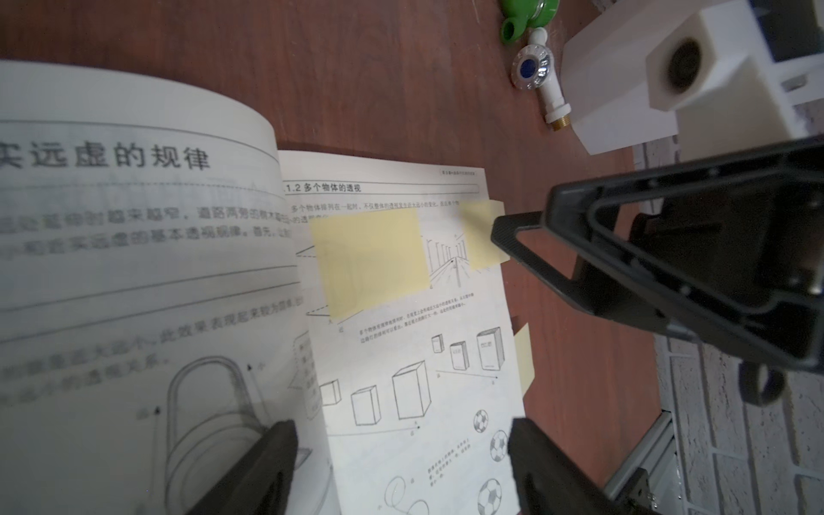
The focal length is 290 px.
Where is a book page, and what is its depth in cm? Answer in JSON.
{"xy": [156, 349], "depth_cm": 8.6}
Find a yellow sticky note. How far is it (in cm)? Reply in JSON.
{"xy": [367, 245], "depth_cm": 17.3}
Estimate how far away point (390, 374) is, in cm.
17.6
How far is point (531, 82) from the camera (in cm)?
29.5
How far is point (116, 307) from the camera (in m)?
0.082
